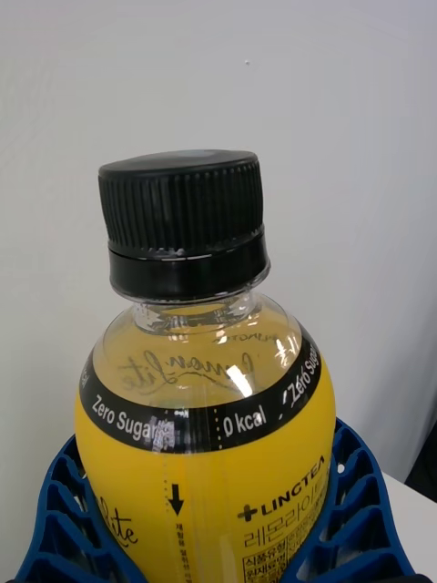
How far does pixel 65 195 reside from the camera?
0.491 ft

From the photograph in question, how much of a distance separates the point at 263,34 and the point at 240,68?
0.089 feet

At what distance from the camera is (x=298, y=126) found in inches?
9.71

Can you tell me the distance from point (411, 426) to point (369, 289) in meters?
0.694

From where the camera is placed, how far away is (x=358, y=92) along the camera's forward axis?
28.8 centimetres

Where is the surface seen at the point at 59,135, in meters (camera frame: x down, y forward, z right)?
(-0.064, 0.143, -0.063)

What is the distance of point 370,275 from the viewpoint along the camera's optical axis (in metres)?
0.423

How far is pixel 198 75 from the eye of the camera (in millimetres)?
178

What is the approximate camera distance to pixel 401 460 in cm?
98.1

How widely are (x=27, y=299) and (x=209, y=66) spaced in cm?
14.5

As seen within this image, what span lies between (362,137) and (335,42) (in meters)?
0.088

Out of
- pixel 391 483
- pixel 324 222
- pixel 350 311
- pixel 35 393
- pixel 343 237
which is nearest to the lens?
pixel 35 393

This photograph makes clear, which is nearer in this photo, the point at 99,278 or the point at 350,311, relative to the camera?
the point at 99,278

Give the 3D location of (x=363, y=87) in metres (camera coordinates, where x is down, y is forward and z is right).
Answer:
(-0.169, 0.291, 0.120)

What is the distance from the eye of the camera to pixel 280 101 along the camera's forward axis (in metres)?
0.227

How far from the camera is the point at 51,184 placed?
14.5 centimetres

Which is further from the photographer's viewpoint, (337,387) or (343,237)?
(337,387)
